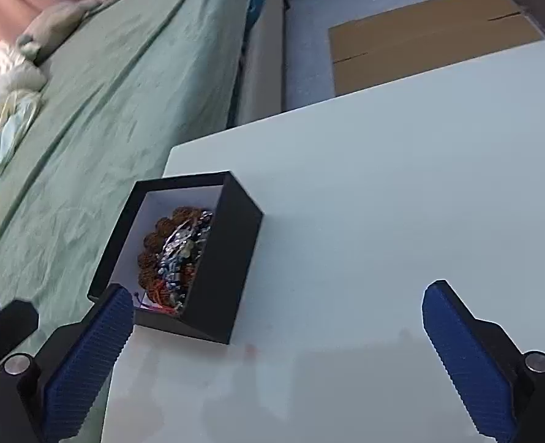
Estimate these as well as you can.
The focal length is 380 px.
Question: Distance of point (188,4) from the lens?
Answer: 793 millimeters

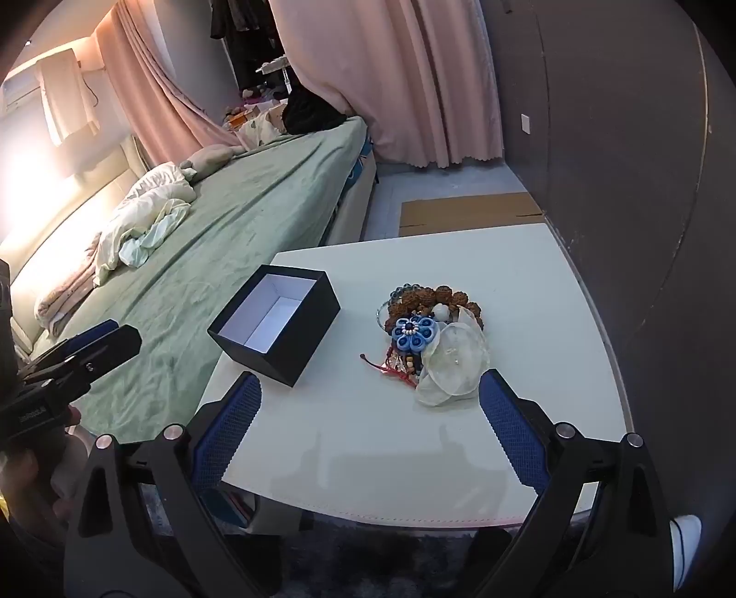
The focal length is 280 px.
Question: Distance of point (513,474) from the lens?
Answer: 165 millimeters

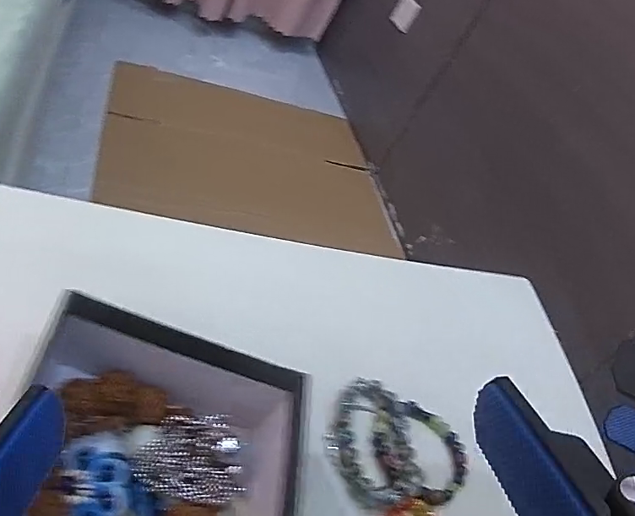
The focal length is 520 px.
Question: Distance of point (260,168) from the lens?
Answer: 1183 millimeters

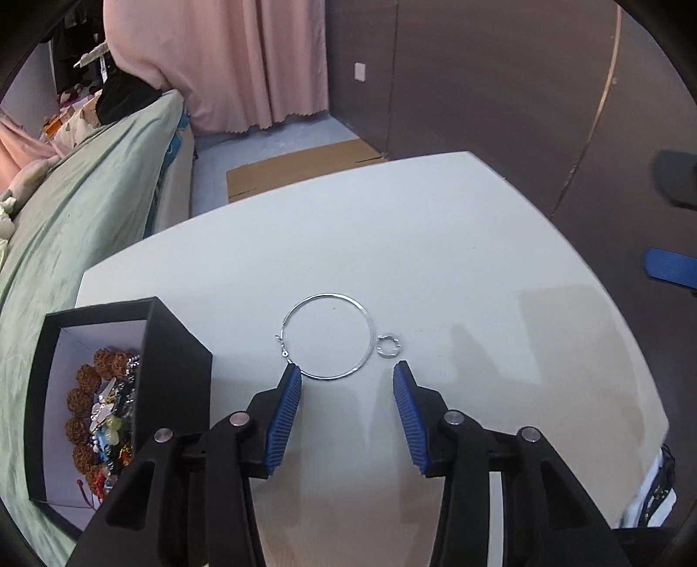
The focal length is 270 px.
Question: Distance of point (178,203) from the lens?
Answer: 650 millimeters

